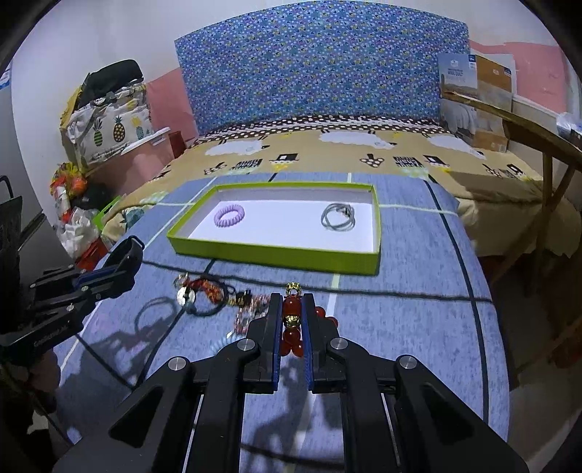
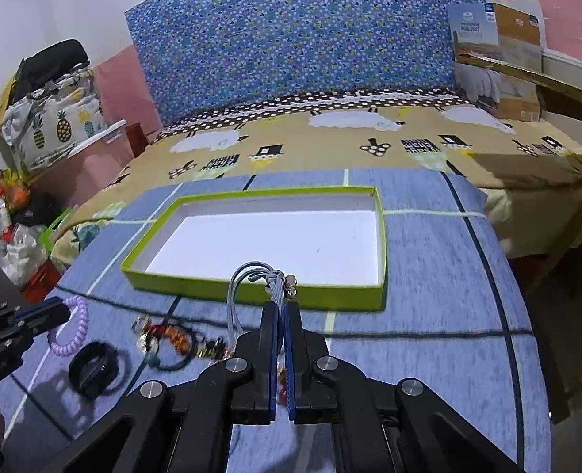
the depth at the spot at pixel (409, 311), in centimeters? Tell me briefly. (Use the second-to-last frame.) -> Close to 18.4 cm.
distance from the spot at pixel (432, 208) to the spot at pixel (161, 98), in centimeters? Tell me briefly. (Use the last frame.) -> Estimated: 154.1 cm.
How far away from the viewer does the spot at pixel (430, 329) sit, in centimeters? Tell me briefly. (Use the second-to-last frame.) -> 16.4 cm, roughly.
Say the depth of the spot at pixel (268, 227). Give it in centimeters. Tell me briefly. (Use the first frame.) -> About 31.4 cm.
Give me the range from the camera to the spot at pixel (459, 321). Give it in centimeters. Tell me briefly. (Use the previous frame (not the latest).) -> Maybe 16.1 cm.
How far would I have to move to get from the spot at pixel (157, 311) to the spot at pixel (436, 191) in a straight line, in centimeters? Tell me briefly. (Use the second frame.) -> 37.3 cm
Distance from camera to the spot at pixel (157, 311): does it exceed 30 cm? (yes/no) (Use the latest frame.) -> No
